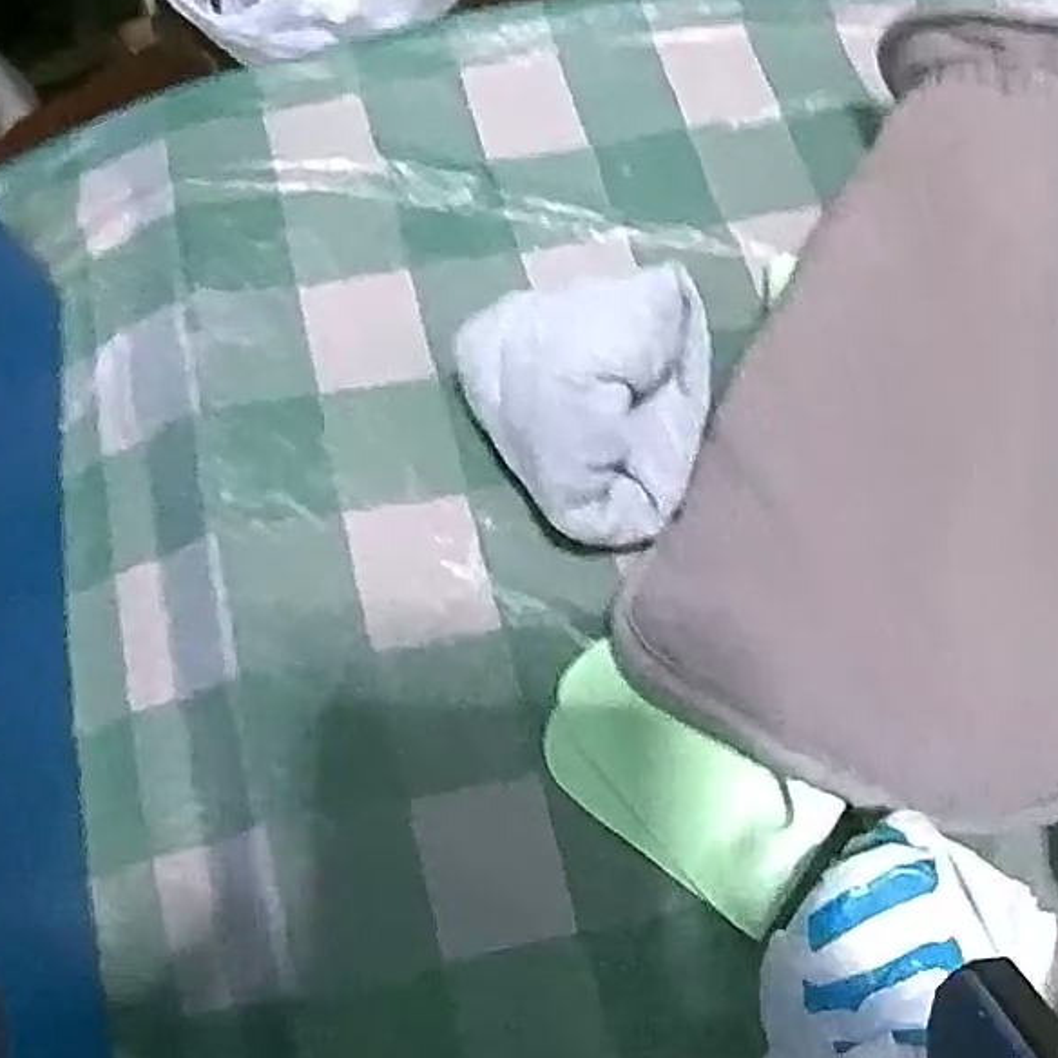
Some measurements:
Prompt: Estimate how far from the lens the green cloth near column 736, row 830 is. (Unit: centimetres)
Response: about 22.8 centimetres

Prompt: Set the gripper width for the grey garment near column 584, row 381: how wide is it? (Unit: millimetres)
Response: about 50 millimetres

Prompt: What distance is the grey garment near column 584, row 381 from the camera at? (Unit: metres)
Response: about 0.221 metres

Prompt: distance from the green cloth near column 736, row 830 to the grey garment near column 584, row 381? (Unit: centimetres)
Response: about 9.9 centimetres

